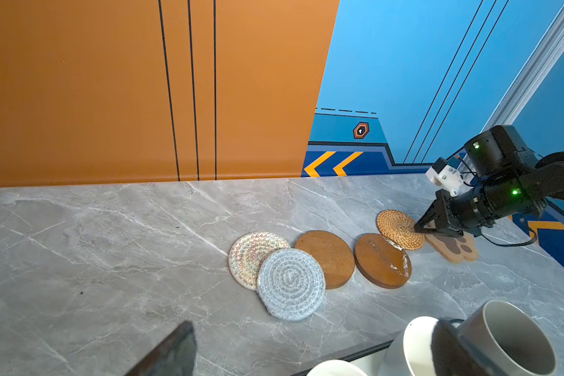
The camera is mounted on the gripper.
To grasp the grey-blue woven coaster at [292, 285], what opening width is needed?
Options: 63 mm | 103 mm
103 mm

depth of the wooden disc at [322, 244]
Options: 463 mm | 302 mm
463 mm

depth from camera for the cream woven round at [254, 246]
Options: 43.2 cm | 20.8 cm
43.2 cm

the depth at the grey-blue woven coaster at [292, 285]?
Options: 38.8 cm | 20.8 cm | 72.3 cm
38.8 cm

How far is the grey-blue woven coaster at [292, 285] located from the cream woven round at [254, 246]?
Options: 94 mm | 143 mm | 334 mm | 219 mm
94 mm

